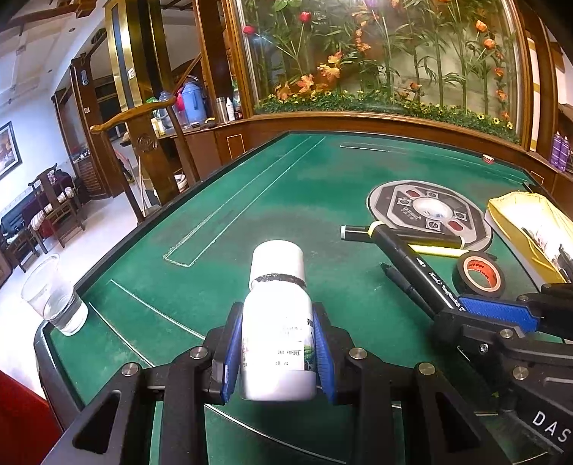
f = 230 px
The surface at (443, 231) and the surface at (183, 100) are 181.5 cm apart.
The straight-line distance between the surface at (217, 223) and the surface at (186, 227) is 5.0 cm.
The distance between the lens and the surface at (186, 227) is 31.4 cm.
